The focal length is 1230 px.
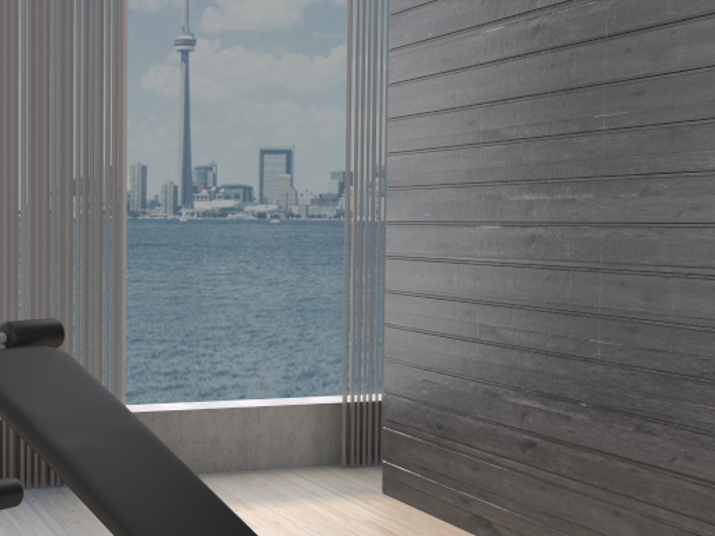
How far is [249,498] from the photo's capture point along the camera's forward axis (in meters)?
4.46

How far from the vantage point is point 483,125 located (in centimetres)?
398

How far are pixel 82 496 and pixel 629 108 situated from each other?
1.76 meters

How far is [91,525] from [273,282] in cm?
3010

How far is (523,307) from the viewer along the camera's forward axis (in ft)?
12.4

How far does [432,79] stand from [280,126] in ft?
98.0

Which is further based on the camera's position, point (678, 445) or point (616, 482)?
point (616, 482)

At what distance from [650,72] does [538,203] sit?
58cm

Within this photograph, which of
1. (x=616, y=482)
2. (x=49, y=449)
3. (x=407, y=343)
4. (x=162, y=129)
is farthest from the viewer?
(x=162, y=129)

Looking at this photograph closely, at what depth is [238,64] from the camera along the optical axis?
33.9m

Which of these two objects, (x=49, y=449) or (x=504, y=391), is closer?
(x=49, y=449)

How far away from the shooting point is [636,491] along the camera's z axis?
332 centimetres

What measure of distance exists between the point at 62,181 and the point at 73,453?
2.02 meters

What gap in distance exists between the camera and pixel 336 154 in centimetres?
3379

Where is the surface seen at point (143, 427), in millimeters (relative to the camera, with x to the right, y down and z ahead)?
(-519, 388, 2937)

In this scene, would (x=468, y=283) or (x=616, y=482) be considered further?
(x=468, y=283)

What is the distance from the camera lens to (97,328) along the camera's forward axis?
4.57 meters

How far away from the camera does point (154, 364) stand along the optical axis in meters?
34.3

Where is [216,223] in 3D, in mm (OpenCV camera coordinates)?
(-3939, -1258, 34094)

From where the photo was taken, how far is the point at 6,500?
3.23 m

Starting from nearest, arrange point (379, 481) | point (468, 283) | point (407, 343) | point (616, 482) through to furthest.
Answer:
1. point (616, 482)
2. point (468, 283)
3. point (407, 343)
4. point (379, 481)

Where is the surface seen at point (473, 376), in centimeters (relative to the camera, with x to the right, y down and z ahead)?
(37, 35, 404)

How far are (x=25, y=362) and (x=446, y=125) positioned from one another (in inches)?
71.4
